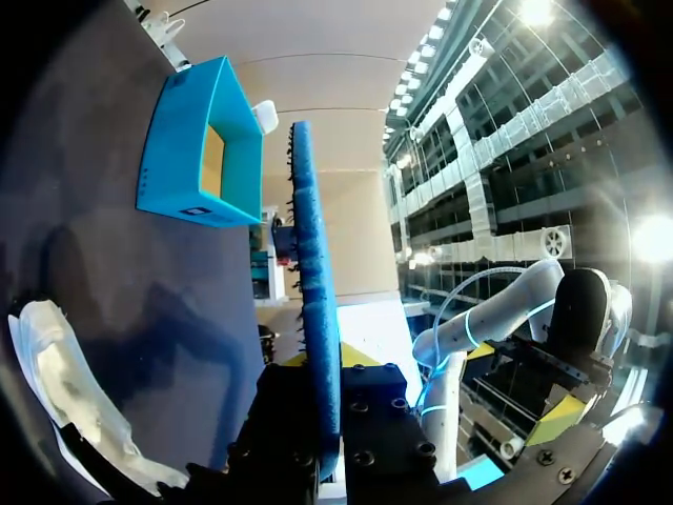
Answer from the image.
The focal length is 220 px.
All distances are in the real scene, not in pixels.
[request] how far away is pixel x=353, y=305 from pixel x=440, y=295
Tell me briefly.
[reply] roughly 5.63 m
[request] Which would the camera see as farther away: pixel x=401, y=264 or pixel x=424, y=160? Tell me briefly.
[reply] Pixel x=401, y=264, I'd say.
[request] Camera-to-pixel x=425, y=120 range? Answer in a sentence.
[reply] The depth is 5.65 m.
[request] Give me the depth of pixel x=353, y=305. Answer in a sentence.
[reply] Pixel x=353, y=305 sits about 2.14 m away.
